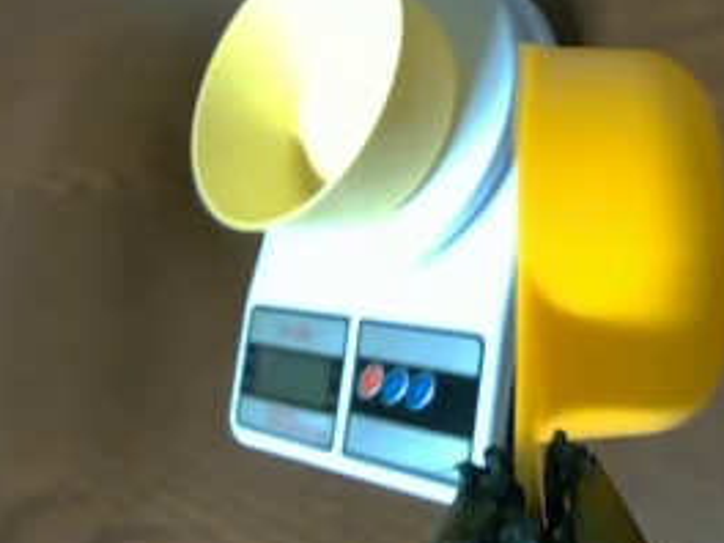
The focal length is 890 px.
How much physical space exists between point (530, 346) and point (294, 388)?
1.011 ft

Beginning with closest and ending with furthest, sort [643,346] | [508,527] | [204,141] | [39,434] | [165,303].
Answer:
[508,527] → [643,346] → [204,141] → [165,303] → [39,434]

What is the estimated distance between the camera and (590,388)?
0.318ft

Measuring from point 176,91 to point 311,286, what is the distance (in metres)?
0.238

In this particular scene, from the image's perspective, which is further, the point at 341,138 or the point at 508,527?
the point at 341,138

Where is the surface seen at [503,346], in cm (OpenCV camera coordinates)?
(5.2, 2.7, 32.2)

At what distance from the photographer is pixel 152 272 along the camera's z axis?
54.5cm

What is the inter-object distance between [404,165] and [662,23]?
0.116 metres

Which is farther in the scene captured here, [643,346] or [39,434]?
[39,434]

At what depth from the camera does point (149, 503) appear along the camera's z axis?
0.484 metres

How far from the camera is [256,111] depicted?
39.4 centimetres

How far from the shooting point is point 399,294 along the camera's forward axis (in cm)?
36.1

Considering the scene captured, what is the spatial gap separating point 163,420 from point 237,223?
18.7 cm

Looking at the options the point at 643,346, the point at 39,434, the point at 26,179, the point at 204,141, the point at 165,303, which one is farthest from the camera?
the point at 26,179

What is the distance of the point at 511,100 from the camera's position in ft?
1.070

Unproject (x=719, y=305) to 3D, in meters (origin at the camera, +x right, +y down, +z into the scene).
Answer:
(0.042, 0.004, 0.100)

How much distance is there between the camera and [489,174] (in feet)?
1.081

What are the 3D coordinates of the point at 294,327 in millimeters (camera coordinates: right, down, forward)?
(-28, 24, 405)

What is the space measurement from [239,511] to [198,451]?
48 millimetres

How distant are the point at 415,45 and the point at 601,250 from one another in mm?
228

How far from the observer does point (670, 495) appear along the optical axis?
281 mm

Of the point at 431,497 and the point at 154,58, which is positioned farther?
the point at 154,58

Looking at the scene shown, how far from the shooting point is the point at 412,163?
328 mm
